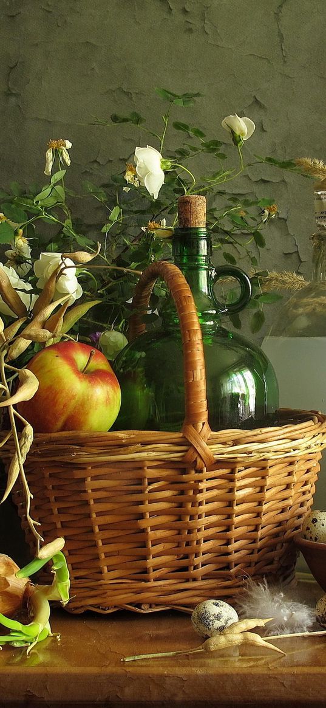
will need to grip the red and green apple, how wide is it -> It's about 7.9 cm across.
Would you mind estimating how wide the spotted quail egg at (213, 617) is? -> Looks like 2.5 cm.
Tell me the width of the white feather in the real world. -> That'd be about 3.8 cm.
